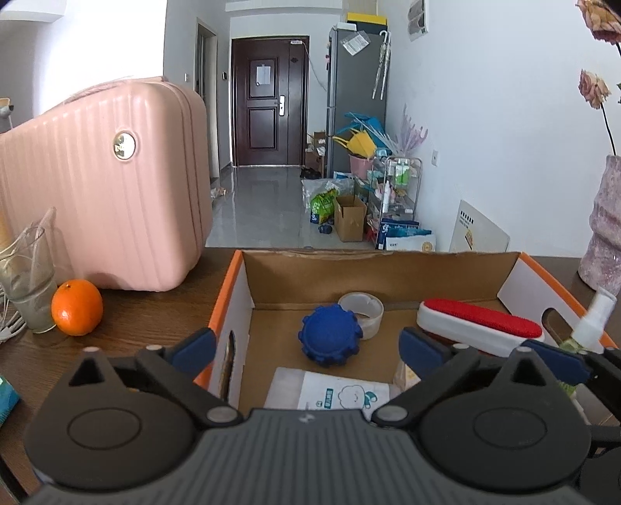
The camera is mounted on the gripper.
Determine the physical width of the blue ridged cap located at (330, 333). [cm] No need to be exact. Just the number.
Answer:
5
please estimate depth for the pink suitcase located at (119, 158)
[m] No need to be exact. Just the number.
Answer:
0.22
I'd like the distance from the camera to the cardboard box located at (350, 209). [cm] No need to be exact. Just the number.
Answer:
209
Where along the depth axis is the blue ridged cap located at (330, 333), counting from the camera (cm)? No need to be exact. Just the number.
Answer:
23
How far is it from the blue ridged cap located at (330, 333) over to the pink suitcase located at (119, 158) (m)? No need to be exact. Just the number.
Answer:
0.25
